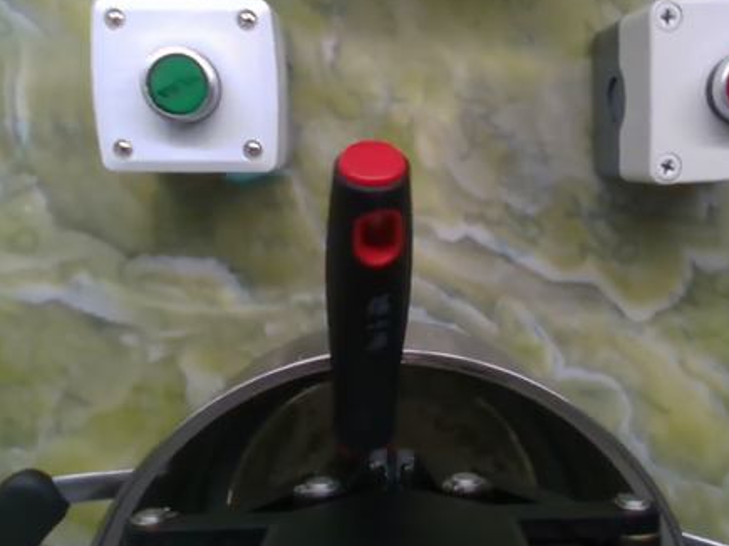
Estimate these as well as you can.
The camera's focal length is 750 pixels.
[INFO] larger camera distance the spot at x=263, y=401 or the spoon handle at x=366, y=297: The spot at x=263, y=401
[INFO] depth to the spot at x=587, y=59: 38.0 cm
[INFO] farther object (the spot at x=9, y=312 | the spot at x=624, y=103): The spot at x=9, y=312
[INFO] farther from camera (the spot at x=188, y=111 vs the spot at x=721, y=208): The spot at x=721, y=208
